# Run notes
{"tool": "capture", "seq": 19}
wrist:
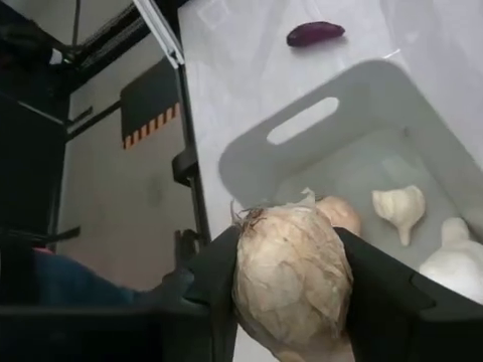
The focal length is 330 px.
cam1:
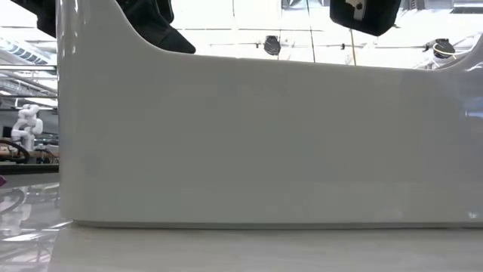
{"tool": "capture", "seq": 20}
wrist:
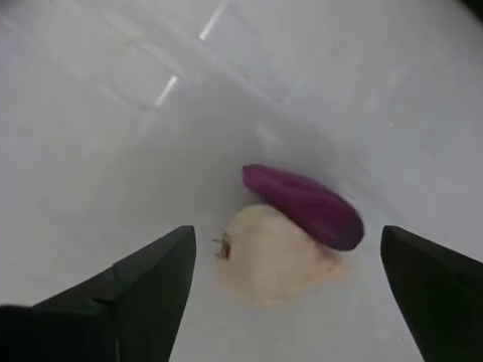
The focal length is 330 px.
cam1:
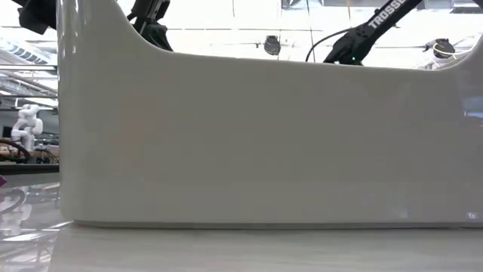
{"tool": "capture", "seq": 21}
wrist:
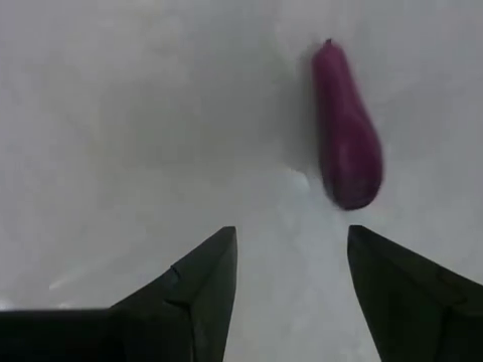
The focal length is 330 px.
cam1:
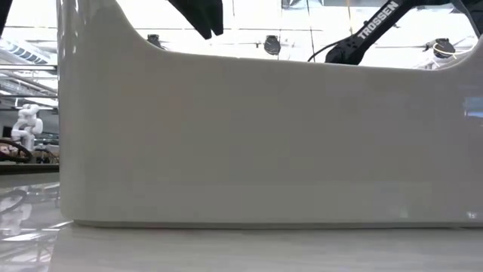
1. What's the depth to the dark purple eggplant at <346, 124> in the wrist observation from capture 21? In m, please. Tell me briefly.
It's about 0.118m away.
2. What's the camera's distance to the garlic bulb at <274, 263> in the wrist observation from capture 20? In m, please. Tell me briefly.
Estimated at 0.128m.
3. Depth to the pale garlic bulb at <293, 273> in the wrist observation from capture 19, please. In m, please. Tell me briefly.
About 0.081m from the camera.
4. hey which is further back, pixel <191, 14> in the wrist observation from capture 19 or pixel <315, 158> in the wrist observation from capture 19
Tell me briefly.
Pixel <191, 14> in the wrist observation from capture 19 is more distant.
